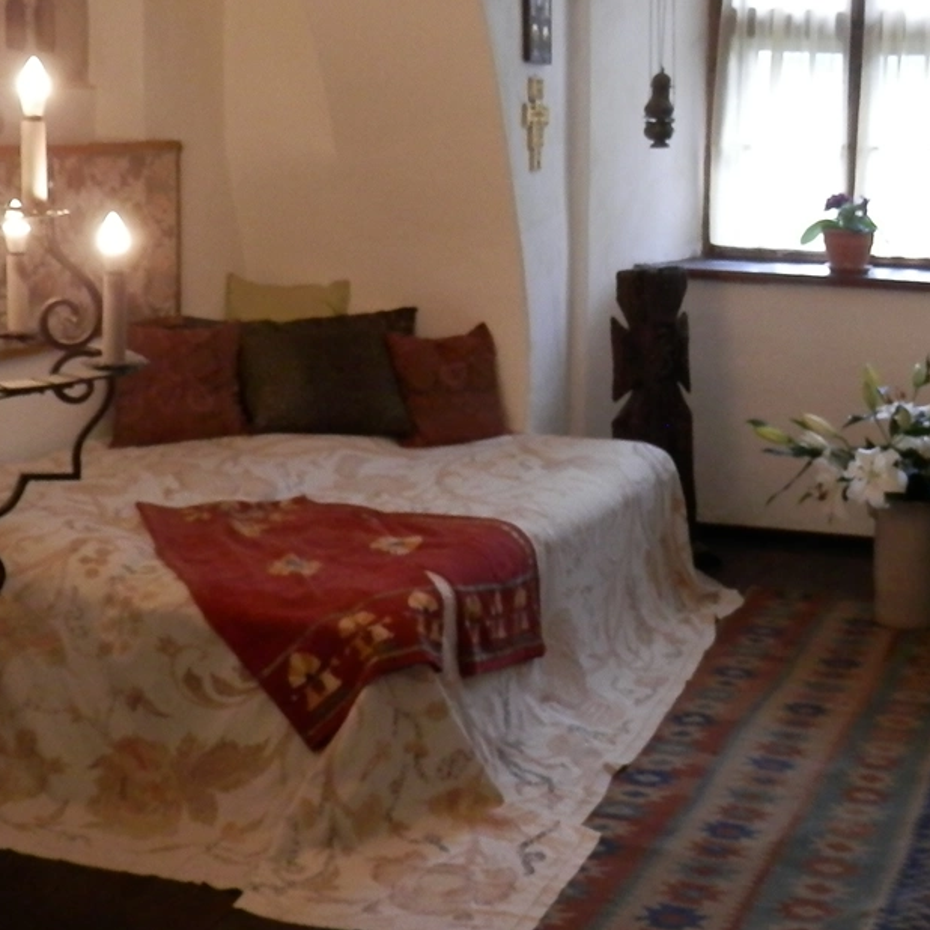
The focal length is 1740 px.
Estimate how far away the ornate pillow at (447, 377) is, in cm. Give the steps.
Endpoints: (440, 338), (457, 444)
True size ≈ 32.1 cm
Size in pixels = √((457 - 440)² + (444 - 338)²) = 107 px
Depth = focal length × true size / size in pixels = 1740 × 32.1 / 107 = 522.0 cm
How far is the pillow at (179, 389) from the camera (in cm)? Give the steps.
Endpoints: (110, 425), (247, 425)
True size ≈ 40.1 cm
Size in pixels = 247 - 110 = 137 px
Depth = focal length × true size / size in pixels = 1740 × 40.1 / 137 = 509.3 cm
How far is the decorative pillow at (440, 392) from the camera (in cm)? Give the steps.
Endpoints: (440, 338), (456, 444)
True size ≈ 32.1 cm
Size in pixels = √((456 - 440)² + (444 - 338)²) = 107 px
Depth = focal length × true size / size in pixels = 1740 × 32.1 / 107 = 522.0 cm
